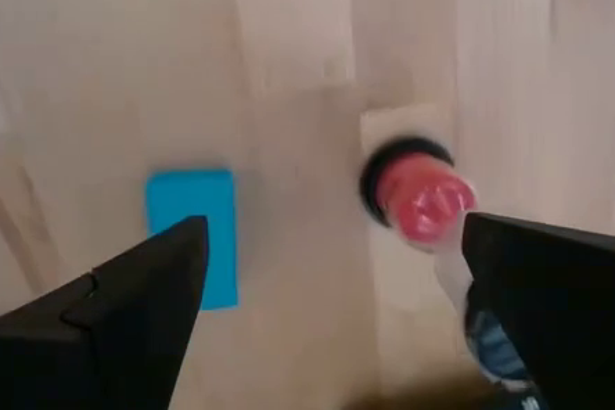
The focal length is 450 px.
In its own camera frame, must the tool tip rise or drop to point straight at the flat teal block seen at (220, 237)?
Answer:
down
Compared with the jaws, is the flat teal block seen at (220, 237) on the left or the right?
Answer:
left
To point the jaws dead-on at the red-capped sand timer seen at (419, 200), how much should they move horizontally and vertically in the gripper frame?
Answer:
right 36 mm, down 22 mm
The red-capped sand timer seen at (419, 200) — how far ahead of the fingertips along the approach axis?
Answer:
65 mm
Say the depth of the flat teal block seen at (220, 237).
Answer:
189 mm
